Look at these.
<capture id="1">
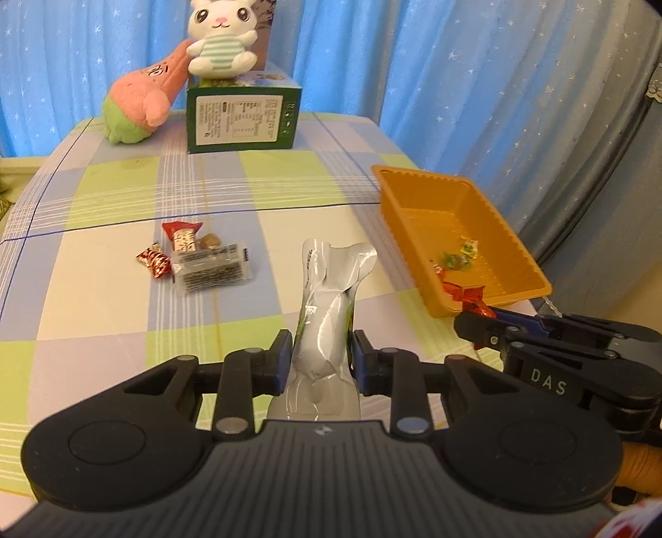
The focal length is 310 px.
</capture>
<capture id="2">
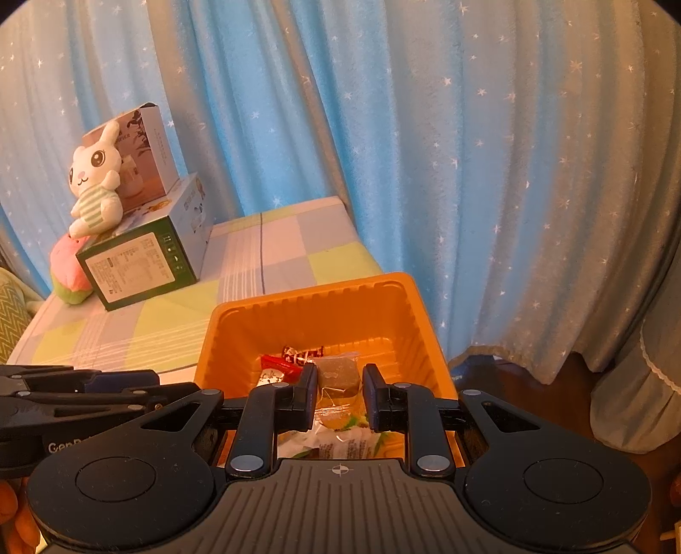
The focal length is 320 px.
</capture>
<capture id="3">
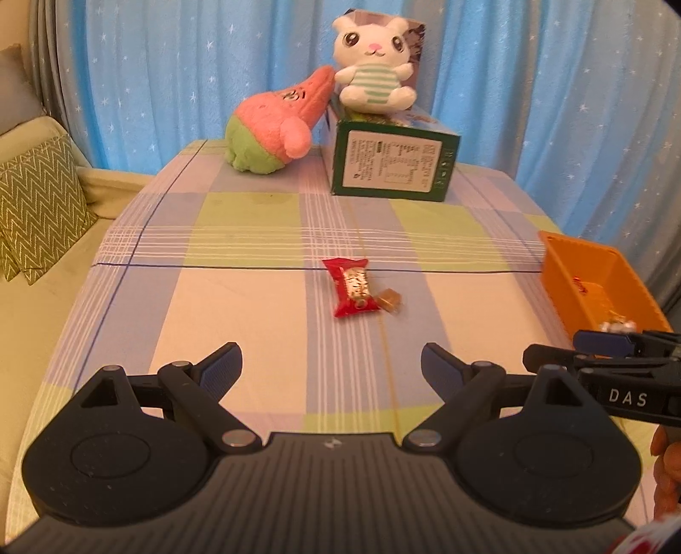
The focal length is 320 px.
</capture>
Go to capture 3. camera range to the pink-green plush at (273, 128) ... 48.3 cm
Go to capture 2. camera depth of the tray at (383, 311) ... 33.9 cm
